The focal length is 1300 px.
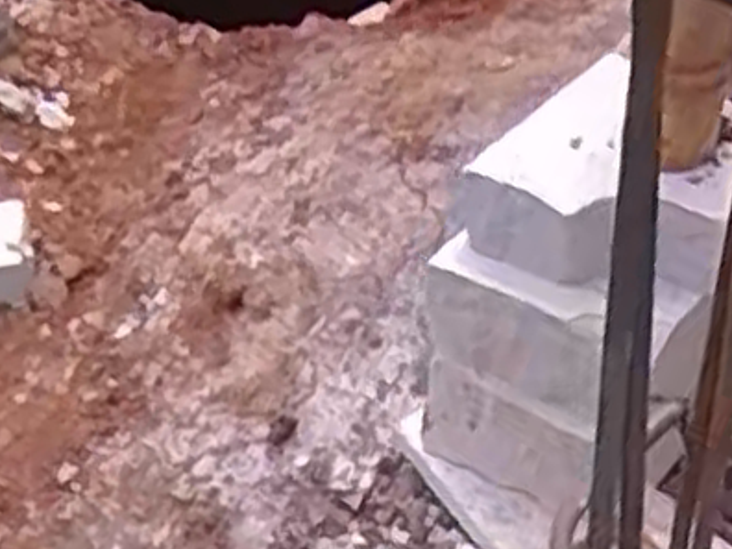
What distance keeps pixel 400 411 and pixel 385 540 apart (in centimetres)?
12.9

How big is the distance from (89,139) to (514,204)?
2.716 ft

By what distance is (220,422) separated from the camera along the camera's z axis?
4.159ft

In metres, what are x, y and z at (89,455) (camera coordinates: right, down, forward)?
(-0.267, 0.175, 1.275)

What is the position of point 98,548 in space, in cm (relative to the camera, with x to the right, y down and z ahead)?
(-24.5, 25.1, 121.1)

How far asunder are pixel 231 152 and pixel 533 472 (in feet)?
2.17

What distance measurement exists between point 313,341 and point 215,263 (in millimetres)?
170

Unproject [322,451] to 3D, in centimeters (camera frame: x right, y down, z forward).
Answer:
(-4.1, 16.7, 123.0)

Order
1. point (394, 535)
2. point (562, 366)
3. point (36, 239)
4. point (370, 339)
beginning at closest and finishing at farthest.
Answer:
point (562, 366), point (394, 535), point (370, 339), point (36, 239)

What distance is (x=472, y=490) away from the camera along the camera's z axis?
112.5 centimetres

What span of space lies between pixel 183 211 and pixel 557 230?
618 millimetres

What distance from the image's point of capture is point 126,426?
129.1 cm

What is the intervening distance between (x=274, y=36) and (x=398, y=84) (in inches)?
12.33

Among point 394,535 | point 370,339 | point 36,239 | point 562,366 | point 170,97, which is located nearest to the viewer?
point 562,366

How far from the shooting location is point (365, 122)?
154.1cm

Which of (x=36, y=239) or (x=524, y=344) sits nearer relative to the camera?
(x=524, y=344)

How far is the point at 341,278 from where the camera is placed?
1343 mm

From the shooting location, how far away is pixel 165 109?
1725mm

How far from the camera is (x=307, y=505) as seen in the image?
1.21m

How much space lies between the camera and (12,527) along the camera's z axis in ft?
4.04

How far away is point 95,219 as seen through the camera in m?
1.52

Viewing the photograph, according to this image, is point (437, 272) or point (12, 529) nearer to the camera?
point (437, 272)

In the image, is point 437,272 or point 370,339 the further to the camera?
point 370,339
